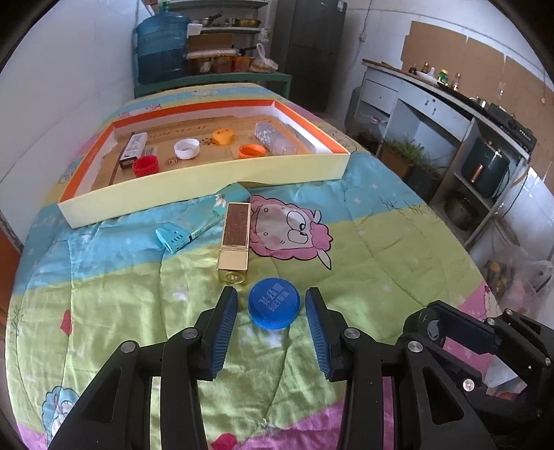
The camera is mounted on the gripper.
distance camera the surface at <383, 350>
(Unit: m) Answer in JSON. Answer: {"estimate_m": 0.068}
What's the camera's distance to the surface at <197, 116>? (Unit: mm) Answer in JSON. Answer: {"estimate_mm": 313}
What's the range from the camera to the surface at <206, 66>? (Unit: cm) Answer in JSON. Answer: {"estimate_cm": 79.5}
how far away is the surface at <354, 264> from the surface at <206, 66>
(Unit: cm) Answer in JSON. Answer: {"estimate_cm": 116.6}
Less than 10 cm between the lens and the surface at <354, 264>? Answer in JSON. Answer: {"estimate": false}
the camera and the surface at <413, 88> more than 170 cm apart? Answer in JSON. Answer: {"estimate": false}
